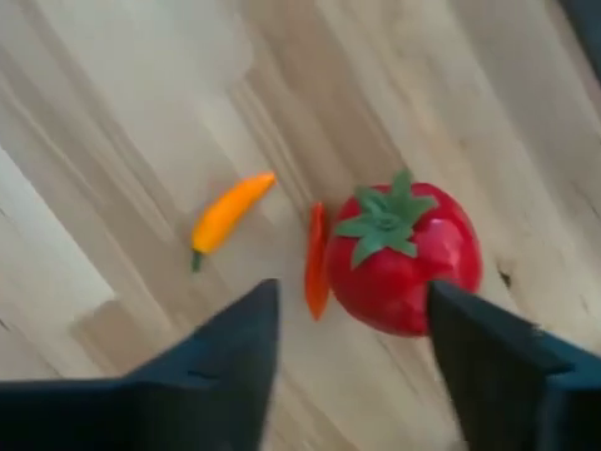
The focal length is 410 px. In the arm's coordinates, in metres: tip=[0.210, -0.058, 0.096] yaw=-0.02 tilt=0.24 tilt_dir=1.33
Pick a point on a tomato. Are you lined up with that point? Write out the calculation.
Tomato: pixel (402, 242)
Going straight down, the gripper lands at: (340, 255)
Error right in the image ≈ 0.023 m
Error up in the image ≈ 0.007 m
Image right, in the arm's axes = (cos(yaw), sin(yaw)) = (cos(-0.02), sin(-0.02)) = (1.000, -0.020)
Image up, in the arm's axes = (-sin(yaw), cos(yaw)) = (0.020, 1.000)
Move = error right · image right + error up · image up = 0.023 · (1.000, -0.020) + 0.007 · (0.020, 1.000) = (0.023, 0.007) m
Target = tip + move = (0.210, -0.058) + (0.023, 0.007) = (0.233, -0.051) m
Distance to move = √(0.023² + 0.007²) = 0.024 m
Lined up (within 0.02 m)? 0.024 ≥ 0.02, so no
